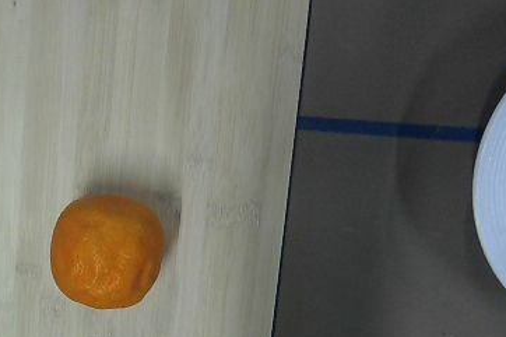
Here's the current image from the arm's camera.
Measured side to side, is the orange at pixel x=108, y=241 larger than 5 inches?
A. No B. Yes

A

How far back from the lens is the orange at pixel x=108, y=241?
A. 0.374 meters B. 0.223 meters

A

